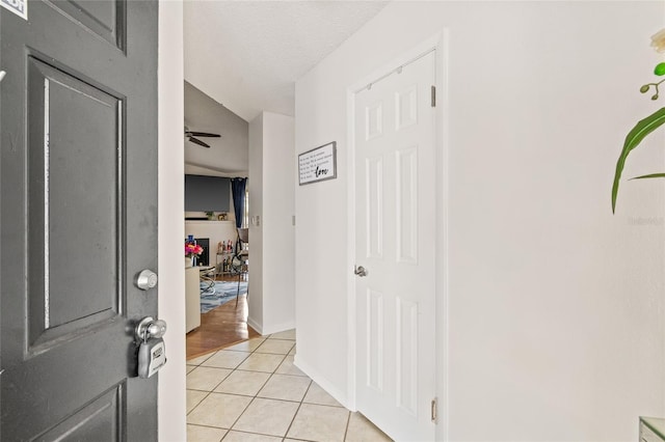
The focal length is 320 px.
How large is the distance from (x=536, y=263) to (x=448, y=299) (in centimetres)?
42

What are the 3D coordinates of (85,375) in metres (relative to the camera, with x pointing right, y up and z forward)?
(-0.53, -0.33, 0.69)

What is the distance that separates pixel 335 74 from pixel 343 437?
234 cm

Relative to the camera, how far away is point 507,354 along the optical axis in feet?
4.02

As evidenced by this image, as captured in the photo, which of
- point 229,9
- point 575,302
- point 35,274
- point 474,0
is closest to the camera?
point 35,274

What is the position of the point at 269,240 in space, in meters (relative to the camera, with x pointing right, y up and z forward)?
(-0.71, -0.22, 3.66)

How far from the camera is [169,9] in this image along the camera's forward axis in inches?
46.6

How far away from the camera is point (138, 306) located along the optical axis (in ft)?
2.84

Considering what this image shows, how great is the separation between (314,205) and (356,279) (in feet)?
2.44

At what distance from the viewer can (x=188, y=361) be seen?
2.86m

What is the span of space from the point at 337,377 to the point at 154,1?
2275mm

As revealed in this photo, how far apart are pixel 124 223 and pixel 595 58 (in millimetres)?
1449

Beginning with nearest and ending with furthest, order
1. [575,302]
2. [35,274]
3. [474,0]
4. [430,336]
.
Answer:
[35,274] < [575,302] < [474,0] < [430,336]

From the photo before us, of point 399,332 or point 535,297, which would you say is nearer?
point 535,297

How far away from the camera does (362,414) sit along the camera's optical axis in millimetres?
2059

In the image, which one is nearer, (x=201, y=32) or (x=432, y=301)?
(x=432, y=301)

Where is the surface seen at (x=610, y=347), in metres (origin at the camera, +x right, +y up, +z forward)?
(0.83, -0.38, 0.96)

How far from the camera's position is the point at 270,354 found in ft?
10.0

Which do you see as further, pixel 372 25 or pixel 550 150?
pixel 372 25

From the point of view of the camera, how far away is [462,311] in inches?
54.7

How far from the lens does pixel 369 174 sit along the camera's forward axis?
1.98 meters

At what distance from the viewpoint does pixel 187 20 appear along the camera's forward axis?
195cm

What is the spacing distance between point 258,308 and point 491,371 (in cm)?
288
